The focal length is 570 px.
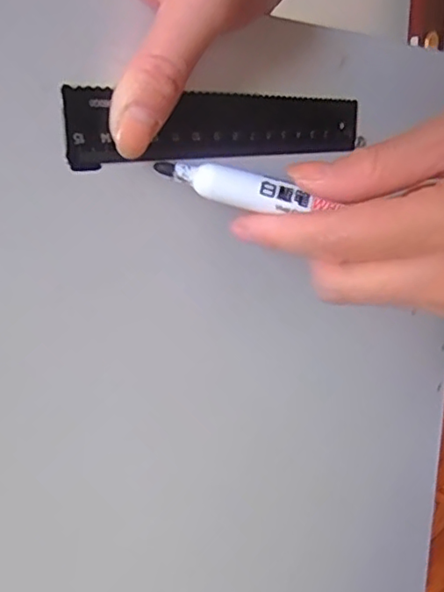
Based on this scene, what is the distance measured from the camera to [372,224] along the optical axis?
0.18 metres

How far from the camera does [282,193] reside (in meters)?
0.20

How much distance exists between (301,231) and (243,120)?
0.07m

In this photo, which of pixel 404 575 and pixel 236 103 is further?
pixel 404 575

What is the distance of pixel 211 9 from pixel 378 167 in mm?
76

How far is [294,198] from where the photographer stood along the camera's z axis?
0.20m

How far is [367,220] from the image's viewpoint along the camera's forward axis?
0.18 metres

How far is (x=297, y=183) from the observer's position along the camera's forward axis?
0.20 metres

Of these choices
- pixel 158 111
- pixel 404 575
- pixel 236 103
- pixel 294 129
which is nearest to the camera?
pixel 158 111

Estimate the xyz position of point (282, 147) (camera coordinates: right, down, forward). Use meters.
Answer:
(0.027, -0.066, 0.253)

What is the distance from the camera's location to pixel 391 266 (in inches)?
7.44

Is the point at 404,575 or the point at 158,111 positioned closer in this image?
the point at 158,111

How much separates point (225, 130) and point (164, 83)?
0.05m

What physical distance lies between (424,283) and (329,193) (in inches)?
1.81

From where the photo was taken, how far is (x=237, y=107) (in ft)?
0.76

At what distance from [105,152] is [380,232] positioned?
0.10m

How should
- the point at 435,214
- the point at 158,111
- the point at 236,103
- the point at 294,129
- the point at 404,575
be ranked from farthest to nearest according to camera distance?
the point at 404,575, the point at 294,129, the point at 236,103, the point at 158,111, the point at 435,214

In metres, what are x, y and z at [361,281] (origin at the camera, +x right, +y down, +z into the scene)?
(0.048, -0.005, 0.196)

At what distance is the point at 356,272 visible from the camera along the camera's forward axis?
196 millimetres

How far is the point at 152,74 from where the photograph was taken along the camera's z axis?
18.5 cm

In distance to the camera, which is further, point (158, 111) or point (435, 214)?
point (158, 111)

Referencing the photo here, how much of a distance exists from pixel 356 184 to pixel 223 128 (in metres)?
0.06

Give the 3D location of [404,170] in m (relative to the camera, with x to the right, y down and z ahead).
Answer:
(0.062, -0.042, 0.192)
